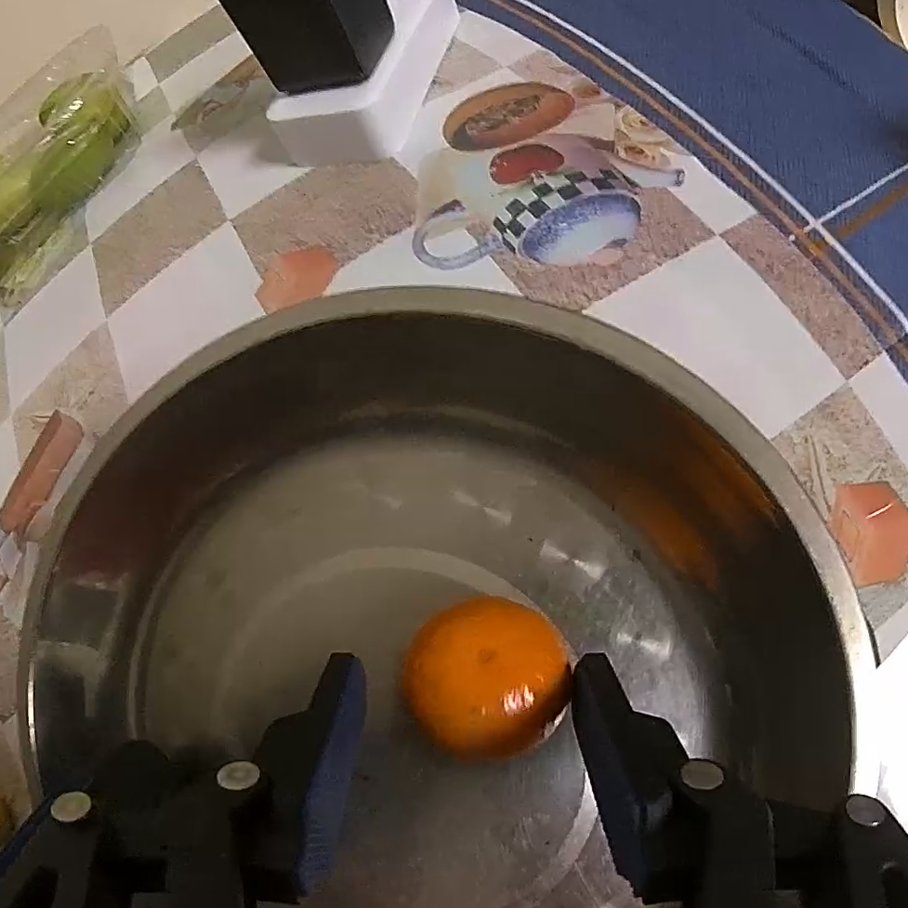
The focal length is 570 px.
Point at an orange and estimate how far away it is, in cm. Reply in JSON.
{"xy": [486, 675], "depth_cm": 11.2}
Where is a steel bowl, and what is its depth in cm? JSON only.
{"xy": [430, 312], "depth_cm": 13.2}
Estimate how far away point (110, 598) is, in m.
0.16
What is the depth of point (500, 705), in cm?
11.0
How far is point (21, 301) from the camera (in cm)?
21.6
